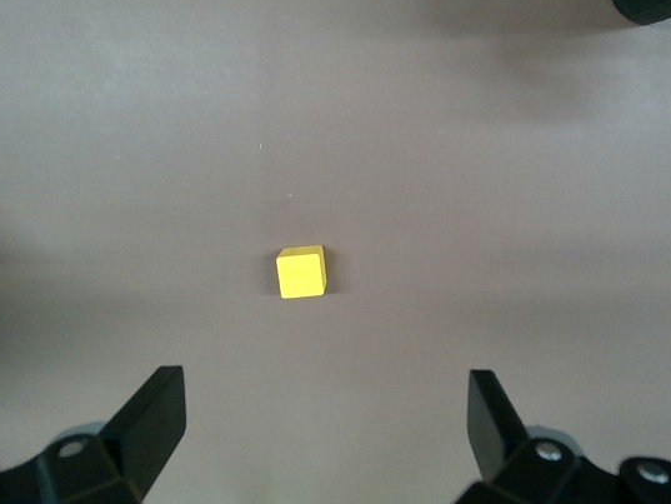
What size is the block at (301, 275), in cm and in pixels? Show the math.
True size ≈ 5.8 cm
Edges: (299, 247), (304, 297)
Apparent size = √((304 − 299)² + (297 − 247)²) = 50 px
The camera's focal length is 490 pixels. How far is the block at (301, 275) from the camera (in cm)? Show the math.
Depth = focal length × true size / apparent size = 490 × 5.8 / 50 = 56.8 cm
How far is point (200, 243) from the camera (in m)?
0.595
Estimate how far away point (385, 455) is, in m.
0.637
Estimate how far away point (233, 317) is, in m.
0.610
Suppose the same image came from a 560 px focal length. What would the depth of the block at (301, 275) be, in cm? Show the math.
Depth = focal length × true size / apparent size = 560 × 5.8 / 50 = 65.0 cm
